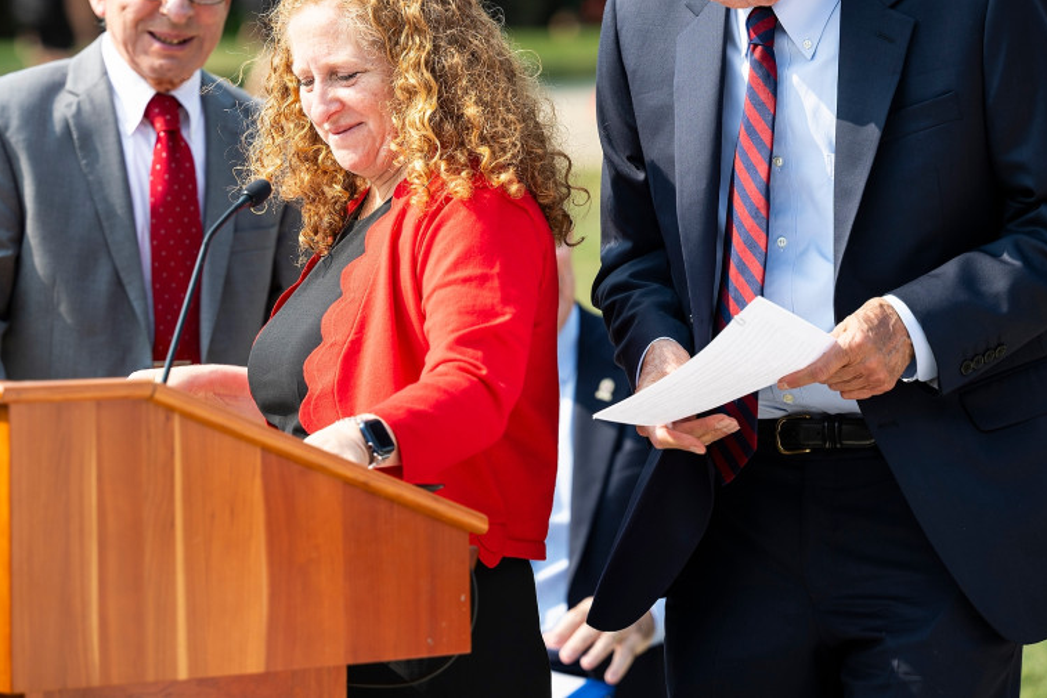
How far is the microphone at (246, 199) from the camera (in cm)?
566.8
